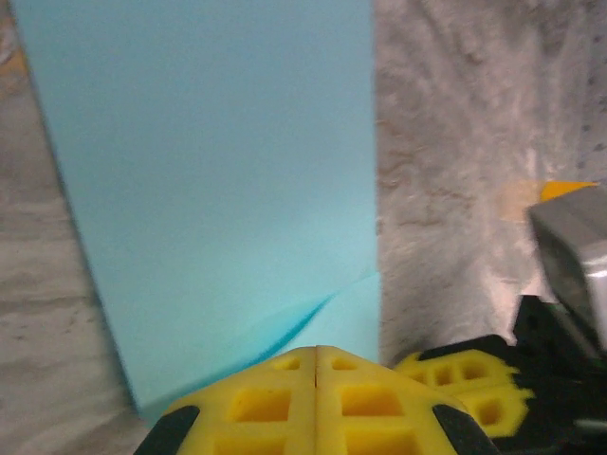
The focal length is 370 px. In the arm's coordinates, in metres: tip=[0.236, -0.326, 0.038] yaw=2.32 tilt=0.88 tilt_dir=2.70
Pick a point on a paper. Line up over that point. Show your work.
Paper: at (210, 123)
Spot straight below the gripper: (251, 338)
Error right in the picture ≈ -0.011 m
Error up in the picture ≈ 0.060 m
Picture right, in the arm's axes = (cos(yaw), sin(yaw)) = (cos(2.32), sin(2.32)) = (-0.681, 0.732)
Picture up, in the arm's axes = (-sin(yaw), cos(yaw)) = (-0.732, -0.681)
Move = error right * picture right + error up * picture up = -0.011 * (-0.681, 0.732) + 0.060 * (-0.732, -0.681) = (-0.036, -0.049) m
Goal = tip + move = (0.236, -0.326) + (-0.036, -0.049) = (0.200, -0.375) m
Distance to move = sqrt((-0.036)^2 + (-0.049)^2) = 0.061 m
Already lined up (within 0.02 m)? 0.061 >= 0.02, so no
